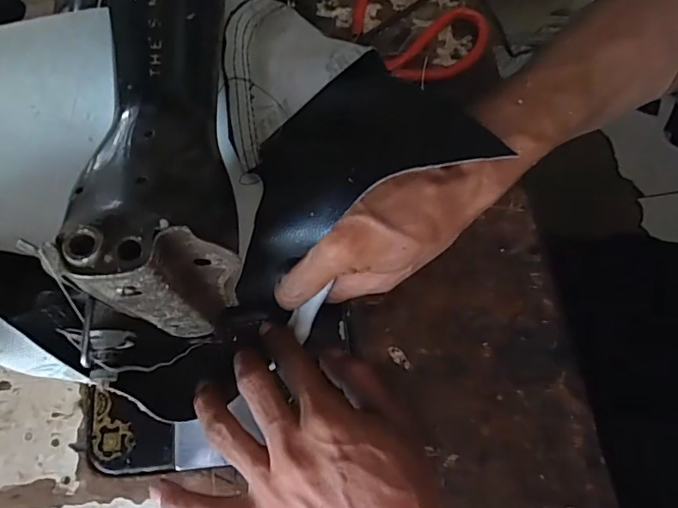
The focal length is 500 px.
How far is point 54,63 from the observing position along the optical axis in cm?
27.5

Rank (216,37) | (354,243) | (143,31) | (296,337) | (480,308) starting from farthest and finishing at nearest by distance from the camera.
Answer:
(480,308)
(296,337)
(354,243)
(216,37)
(143,31)

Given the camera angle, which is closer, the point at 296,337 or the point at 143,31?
the point at 143,31

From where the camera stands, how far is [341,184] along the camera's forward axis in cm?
27.4

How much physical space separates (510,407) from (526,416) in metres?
0.011

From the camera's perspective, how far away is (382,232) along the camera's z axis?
0.904 ft

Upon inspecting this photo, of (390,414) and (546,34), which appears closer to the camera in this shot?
(390,414)

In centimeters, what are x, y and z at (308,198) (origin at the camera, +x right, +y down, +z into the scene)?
(-1.7, -3.2, 28.1)

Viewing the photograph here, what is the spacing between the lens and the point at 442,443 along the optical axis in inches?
13.29

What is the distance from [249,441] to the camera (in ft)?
0.924

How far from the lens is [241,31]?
272 millimetres

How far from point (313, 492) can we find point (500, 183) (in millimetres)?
194

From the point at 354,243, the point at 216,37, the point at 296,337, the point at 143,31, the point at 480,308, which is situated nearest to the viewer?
the point at 143,31

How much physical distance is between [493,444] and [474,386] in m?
0.036

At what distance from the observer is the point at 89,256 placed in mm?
161

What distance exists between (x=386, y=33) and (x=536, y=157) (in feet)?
0.659

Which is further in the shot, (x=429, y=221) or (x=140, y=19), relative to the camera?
(x=429, y=221)

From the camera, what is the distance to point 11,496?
0.314 metres

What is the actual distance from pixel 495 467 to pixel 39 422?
296mm

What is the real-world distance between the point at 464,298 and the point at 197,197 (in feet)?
0.751

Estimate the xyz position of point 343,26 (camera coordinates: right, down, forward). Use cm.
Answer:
(0.4, -19.9, 42.9)

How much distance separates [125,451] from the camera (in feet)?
1.058

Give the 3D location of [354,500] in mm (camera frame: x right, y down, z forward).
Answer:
(7, 123, 260)
